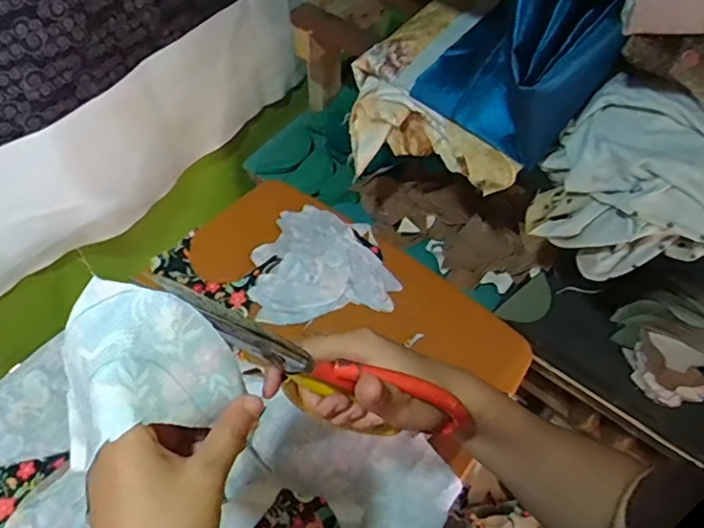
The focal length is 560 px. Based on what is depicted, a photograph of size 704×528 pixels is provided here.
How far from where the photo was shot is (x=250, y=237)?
887mm

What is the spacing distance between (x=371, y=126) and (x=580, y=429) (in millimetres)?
636

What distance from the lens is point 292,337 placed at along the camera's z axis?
711 millimetres

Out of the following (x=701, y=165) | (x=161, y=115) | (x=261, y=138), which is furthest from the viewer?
(x=261, y=138)

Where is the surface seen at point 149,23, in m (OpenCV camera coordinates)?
(-0.271, -0.322, 0.743)

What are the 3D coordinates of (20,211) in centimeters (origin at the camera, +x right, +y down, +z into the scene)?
(-46.1, -7.3, 76.9)

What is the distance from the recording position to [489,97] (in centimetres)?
65.7

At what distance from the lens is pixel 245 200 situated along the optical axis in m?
0.872

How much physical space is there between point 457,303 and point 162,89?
538mm

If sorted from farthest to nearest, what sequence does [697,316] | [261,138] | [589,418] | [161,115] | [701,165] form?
[261,138] > [589,418] > [161,115] > [697,316] > [701,165]

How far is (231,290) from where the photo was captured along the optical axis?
74.2 cm

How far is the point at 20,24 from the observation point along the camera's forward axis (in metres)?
0.610

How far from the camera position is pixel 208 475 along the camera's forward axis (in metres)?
0.261

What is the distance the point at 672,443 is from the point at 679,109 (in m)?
0.441

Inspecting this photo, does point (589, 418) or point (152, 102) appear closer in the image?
point (152, 102)

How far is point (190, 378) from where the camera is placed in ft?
0.934

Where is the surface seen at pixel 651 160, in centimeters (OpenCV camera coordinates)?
(29.7, -10.3, 56.2)

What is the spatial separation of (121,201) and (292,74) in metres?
0.403

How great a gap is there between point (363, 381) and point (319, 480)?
0.368 meters

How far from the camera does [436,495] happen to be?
603mm

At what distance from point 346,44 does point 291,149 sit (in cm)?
23.9

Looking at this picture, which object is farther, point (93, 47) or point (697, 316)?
point (697, 316)

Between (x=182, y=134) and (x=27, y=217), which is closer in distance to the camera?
(x=27, y=217)
